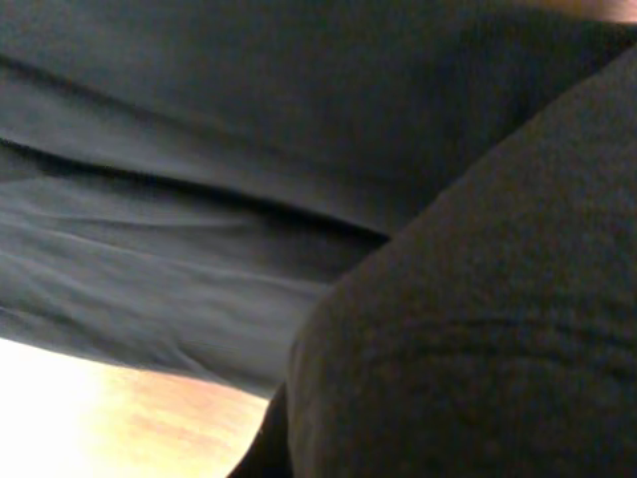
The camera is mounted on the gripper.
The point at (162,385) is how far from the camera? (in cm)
The camera is 23.2 centimeters from the point at (162,385).
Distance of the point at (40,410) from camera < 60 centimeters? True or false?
true
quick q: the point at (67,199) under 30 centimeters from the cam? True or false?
true
